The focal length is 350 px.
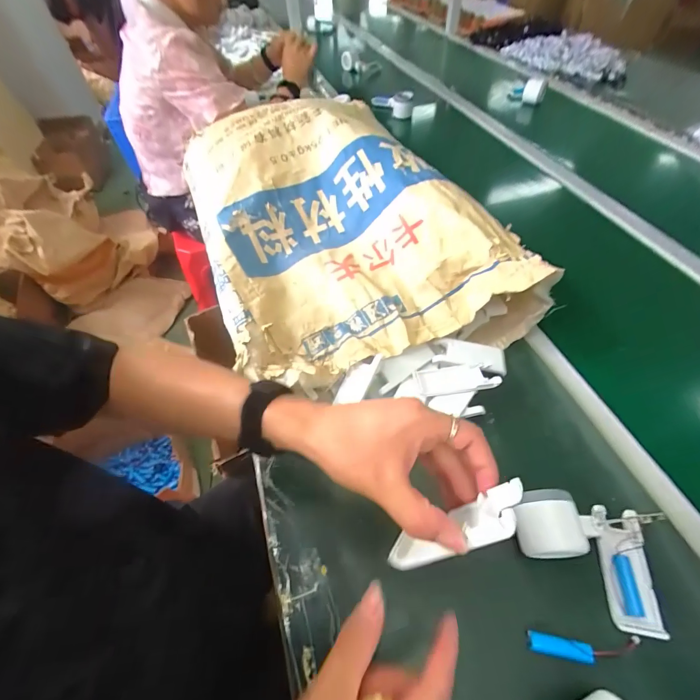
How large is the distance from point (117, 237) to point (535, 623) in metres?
2.909

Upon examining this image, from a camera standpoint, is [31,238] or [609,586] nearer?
[609,586]

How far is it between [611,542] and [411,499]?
274mm

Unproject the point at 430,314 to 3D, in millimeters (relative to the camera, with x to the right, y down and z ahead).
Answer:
(116, -51, 502)

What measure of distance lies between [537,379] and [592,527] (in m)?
0.195

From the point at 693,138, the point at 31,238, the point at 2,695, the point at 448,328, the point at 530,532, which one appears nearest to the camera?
the point at 2,695

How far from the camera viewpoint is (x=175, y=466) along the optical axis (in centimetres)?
117.9

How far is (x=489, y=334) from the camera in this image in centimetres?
52.8

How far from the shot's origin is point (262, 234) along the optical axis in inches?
23.01

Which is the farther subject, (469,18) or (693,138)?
(469,18)

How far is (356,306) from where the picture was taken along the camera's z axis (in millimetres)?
523

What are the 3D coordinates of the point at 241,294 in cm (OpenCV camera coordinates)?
(-15.9, -8.2, 51.1)

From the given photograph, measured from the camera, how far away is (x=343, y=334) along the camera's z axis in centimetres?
50.3

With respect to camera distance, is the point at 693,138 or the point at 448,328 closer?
the point at 448,328

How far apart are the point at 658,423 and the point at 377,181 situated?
583 mm

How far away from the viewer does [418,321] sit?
0.501 metres

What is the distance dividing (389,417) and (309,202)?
0.494 m

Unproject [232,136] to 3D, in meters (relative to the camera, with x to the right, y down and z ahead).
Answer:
(-0.245, -0.444, 0.724)

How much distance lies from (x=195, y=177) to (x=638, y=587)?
0.919m

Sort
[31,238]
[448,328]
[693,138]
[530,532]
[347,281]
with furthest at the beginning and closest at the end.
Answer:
[31,238] → [693,138] → [347,281] → [448,328] → [530,532]

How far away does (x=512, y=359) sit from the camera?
50.2cm

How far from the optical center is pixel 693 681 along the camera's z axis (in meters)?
0.303

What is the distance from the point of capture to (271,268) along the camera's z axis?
0.575 m
